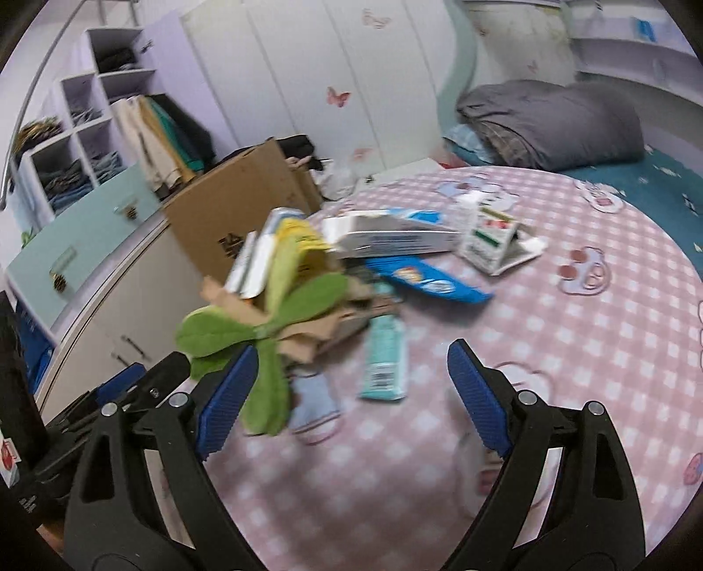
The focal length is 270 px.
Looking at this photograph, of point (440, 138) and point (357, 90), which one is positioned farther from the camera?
point (440, 138)

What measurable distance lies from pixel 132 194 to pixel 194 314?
1.01 metres

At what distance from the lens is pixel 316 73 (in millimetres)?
1133

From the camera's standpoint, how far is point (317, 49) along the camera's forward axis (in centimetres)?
104.8

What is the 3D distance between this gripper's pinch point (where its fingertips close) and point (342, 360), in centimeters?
7.0

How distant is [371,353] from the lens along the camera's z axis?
0.18 m

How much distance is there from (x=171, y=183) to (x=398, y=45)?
1296mm

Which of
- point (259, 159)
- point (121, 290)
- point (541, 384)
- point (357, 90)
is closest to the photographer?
point (541, 384)

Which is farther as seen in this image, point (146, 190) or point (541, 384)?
point (146, 190)

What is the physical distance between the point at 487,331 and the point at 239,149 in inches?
58.11

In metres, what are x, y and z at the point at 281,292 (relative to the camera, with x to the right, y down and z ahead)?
(-0.051, 0.016, 0.191)

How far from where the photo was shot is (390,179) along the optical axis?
131.7 centimetres

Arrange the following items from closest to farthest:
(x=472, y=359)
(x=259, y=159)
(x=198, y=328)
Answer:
(x=472, y=359) → (x=198, y=328) → (x=259, y=159)

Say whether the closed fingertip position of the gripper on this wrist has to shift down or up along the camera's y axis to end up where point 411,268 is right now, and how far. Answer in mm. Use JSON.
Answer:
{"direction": "up", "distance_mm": 38}

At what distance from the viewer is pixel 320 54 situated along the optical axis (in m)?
1.07

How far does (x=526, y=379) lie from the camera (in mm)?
127

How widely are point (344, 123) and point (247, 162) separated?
0.78 meters

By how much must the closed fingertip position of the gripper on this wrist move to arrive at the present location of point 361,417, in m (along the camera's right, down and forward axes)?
(0.004, 0.055, 0.022)

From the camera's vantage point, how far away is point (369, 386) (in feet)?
0.52

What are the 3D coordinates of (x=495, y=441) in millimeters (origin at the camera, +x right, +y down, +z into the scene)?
(43, 51, 61)

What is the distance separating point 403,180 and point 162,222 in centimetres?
97.6

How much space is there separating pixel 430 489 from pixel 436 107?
5.171ft

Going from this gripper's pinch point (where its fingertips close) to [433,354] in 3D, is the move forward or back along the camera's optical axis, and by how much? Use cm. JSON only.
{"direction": "forward", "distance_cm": 4.0}

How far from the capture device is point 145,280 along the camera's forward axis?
71.7 centimetres

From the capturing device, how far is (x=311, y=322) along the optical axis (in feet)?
0.55

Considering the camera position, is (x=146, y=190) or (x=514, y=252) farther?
(x=146, y=190)

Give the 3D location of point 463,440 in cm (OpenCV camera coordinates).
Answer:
(5.9, 9.2, 11.7)
